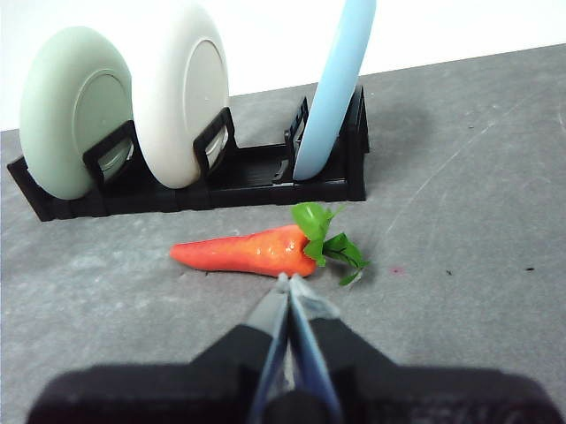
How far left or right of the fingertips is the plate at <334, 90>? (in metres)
About 0.035 m right, I think.
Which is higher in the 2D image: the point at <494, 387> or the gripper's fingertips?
In the 2D image, the gripper's fingertips appear higher than the point at <494, 387>.
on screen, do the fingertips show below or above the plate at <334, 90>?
In the image, the fingertips are below the plate at <334, 90>.
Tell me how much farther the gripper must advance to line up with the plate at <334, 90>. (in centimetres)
Looks like 20.5 cm.
